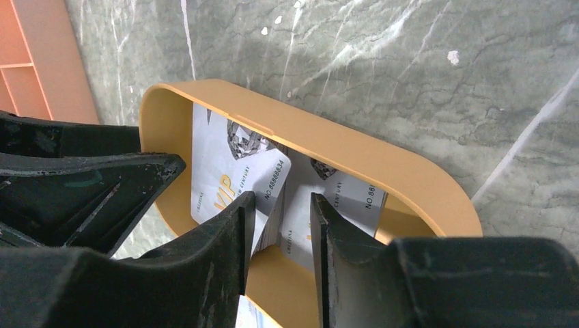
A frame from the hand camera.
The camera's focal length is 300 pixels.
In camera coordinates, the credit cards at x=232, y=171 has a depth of 15.5 cm.
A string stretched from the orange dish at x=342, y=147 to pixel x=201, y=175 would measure 9.8 cm.
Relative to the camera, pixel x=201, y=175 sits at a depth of 17.6 cm.
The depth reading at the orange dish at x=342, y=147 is 11.2 cm.
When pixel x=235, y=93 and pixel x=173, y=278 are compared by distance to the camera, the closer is pixel x=173, y=278.
